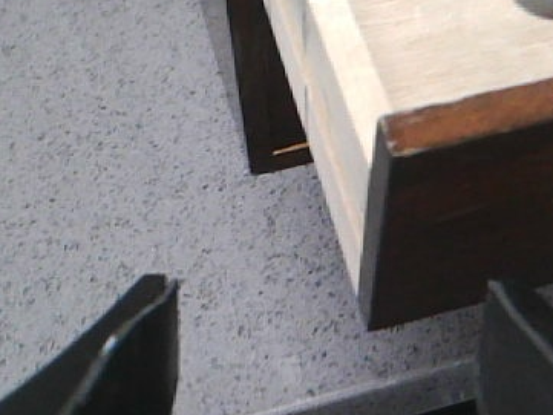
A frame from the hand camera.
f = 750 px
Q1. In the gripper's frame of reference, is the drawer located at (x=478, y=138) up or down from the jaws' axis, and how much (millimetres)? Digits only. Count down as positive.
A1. -20

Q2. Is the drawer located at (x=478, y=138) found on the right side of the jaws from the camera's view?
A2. yes

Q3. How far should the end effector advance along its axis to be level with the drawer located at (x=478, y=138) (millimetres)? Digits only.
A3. 28

